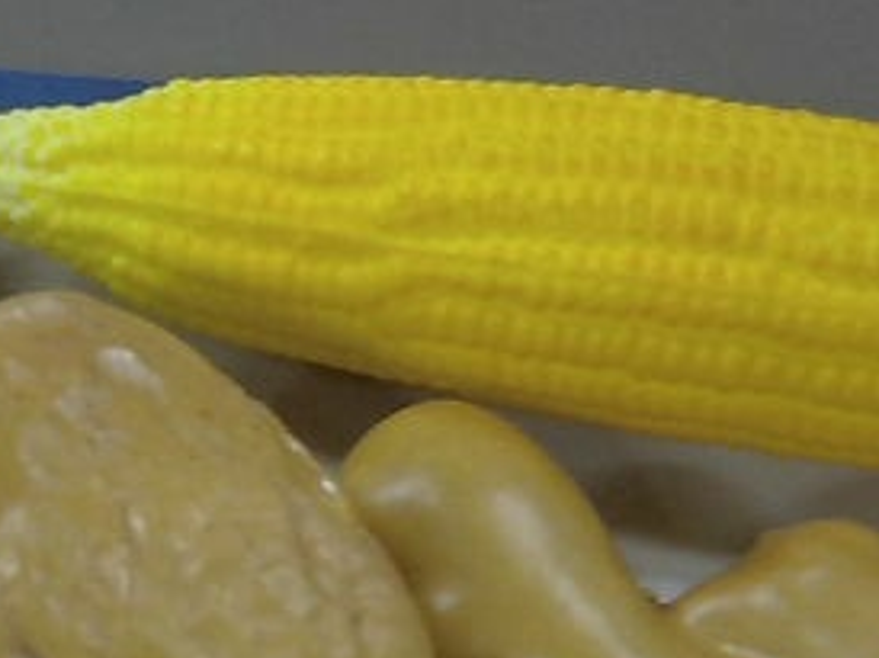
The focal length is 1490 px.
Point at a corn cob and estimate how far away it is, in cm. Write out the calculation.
Position in the image: (707, 271)
Edge pixels: (619, 425), (664, 94)
Size in the image = √((664 − 619)² + (425 − 94)²) = 334 px
Real size ≈ 4.5 cm
Distance from the camera = focal length × real size ÷ size in the image = 1490 × 4.5 ÷ 334 = 20.1 cm
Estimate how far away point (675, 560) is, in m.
0.231
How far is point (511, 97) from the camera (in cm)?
19.9
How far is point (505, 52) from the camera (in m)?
0.288
